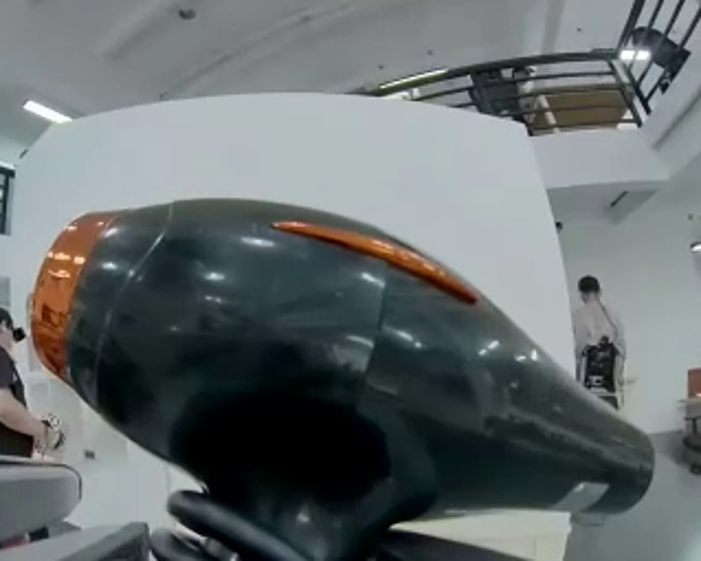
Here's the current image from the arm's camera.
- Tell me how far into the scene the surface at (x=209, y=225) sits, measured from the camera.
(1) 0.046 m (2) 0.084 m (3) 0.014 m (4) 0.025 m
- 2
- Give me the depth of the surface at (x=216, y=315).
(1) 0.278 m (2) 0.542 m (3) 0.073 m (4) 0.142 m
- 3
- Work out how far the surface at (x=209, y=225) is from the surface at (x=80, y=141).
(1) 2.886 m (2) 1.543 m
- 1
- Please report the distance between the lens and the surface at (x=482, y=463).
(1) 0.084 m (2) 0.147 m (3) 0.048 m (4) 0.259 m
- 1
